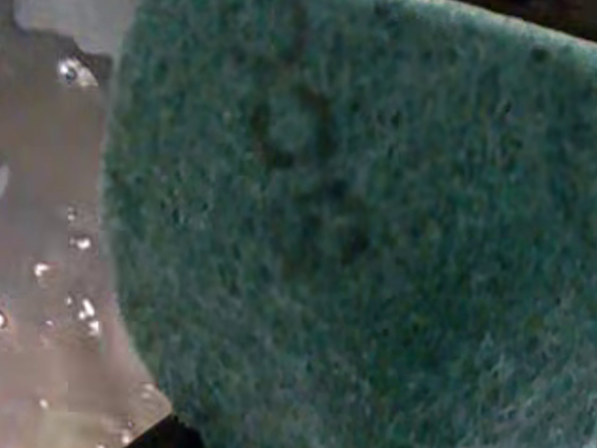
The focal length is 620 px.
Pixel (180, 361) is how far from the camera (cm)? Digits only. 7.6
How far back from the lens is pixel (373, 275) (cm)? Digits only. 6.2
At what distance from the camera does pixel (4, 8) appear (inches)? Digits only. 3.7
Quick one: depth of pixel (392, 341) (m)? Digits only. 0.063
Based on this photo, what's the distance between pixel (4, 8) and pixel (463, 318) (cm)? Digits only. 7.7
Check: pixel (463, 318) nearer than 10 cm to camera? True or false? True
